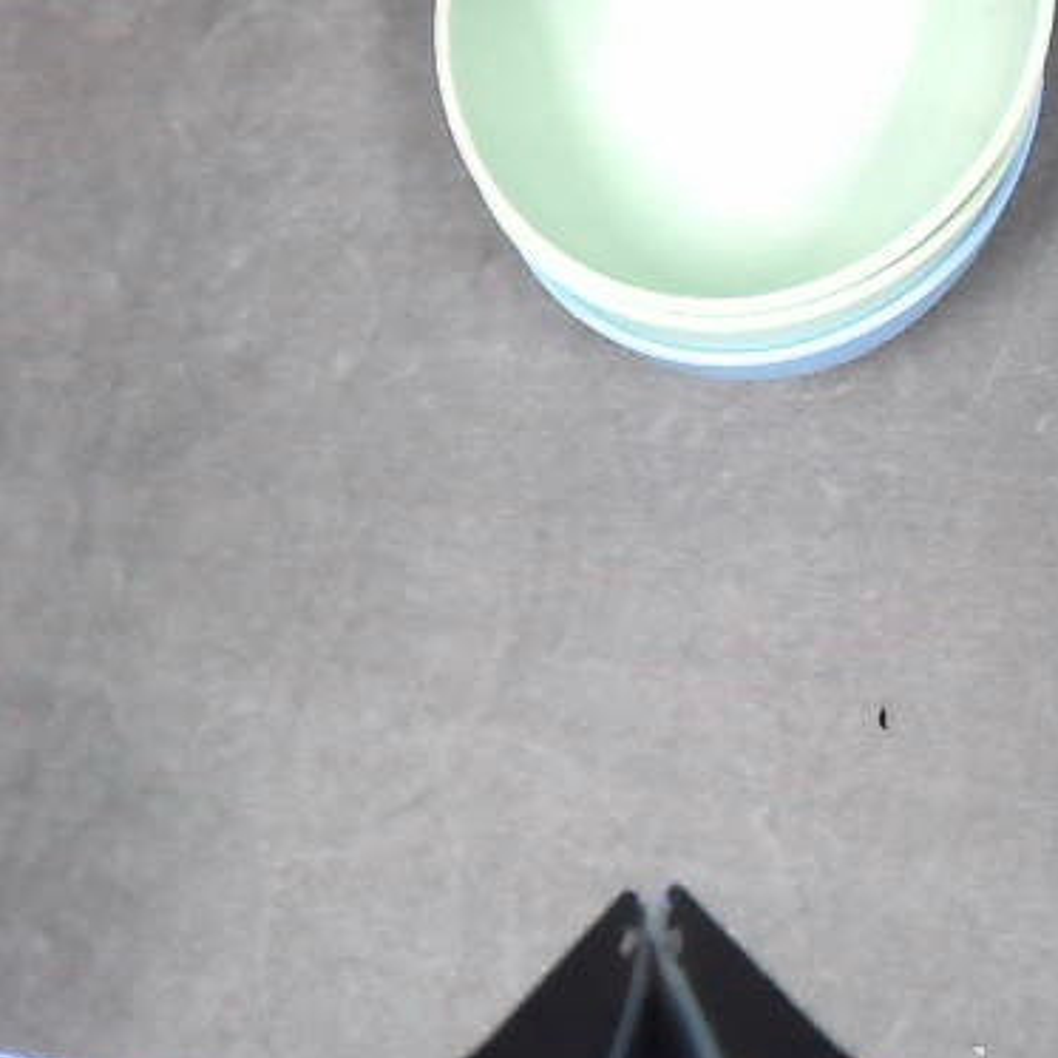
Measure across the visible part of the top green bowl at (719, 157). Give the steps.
Physical size: about 11.8 cm
Edges: (463, 158), (999, 158)
Size in pixels = 999 - 463 = 536 px
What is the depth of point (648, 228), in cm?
36.4
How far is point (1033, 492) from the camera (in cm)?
33.8
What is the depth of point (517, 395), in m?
0.377
